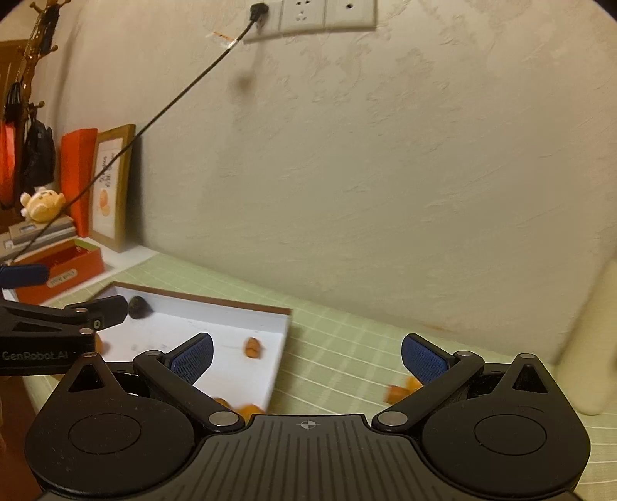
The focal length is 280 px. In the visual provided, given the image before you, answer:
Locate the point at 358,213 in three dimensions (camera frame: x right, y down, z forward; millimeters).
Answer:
(81, -84, 457)

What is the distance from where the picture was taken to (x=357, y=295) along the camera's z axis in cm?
50.3

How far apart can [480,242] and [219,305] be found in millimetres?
408

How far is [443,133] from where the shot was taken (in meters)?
0.36

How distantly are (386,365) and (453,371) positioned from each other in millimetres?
319

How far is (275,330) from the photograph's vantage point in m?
0.42

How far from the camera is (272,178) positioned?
0.50m

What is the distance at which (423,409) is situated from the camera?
0.198 ft

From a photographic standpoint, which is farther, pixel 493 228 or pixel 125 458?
pixel 493 228

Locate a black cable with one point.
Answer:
[170,103]

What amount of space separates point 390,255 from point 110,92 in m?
0.97

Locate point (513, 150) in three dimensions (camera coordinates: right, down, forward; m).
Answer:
(0.298, -0.167, 0.316)

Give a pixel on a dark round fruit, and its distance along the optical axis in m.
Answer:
[138, 306], 0.406 m

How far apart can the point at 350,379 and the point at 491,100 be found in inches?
17.44

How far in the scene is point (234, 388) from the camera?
0.31m

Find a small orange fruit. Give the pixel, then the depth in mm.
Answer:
[253,347], 363 mm

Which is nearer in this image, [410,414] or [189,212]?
[410,414]

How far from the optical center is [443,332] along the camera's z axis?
448 millimetres

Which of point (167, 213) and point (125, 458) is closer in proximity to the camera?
point (125, 458)

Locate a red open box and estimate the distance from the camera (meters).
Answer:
[62, 270], 0.435 meters

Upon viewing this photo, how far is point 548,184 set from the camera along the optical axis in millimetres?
303
